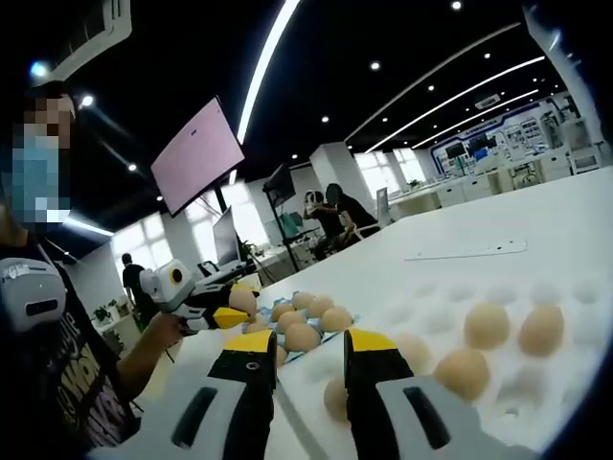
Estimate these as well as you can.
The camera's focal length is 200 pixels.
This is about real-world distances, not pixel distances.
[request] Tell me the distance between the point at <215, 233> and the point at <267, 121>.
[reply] 278.0 centimetres.
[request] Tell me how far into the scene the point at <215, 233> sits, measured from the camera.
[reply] 102.7 centimetres.
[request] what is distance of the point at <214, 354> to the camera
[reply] 31.7 centimetres.
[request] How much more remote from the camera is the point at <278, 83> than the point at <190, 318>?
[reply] 193.3 centimetres.
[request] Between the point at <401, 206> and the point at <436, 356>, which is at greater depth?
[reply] The point at <401, 206>.
